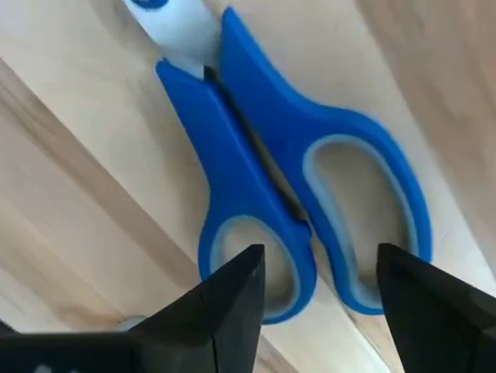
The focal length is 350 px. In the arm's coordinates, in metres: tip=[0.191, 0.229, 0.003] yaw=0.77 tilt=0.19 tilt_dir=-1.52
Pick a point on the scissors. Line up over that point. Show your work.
Scissors: at (252, 96)
Going straight down, the gripper lands at: (326, 248)
Offset right in the image ~ -0.022 m
Offset up in the image ~ 0.048 m
Image right, in the arm's axes = (cos(yaw), sin(yaw)) = (cos(0.77), sin(0.77)) = (0.718, 0.696)
Image up, in the arm's axes = (-sin(yaw), cos(yaw)) = (-0.696, 0.718)
Move = offset right * image right + offset up * image up = -0.022 * (0.718, 0.696) + 0.048 * (-0.696, 0.718) = (-0.049, 0.019) m
Goal = tip + move = (0.191, 0.229) + (-0.049, 0.019) = (0.142, 0.248) m
Distance to move = sqrt((-0.049)**2 + 0.019**2) = 0.053 m
Lined up before moving (within 0.02 m)? 0.053 >= 0.02, so no
